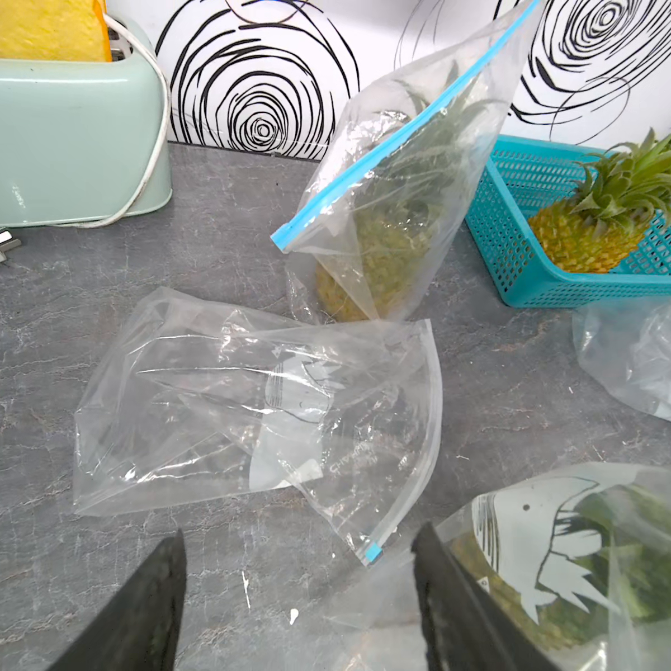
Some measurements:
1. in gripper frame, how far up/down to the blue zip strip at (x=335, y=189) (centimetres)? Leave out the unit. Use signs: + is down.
-5.8
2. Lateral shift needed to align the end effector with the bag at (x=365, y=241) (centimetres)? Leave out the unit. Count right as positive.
6.0
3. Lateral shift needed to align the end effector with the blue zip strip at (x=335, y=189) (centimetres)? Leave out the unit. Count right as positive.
2.6
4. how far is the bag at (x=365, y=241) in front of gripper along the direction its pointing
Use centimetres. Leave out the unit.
26.8
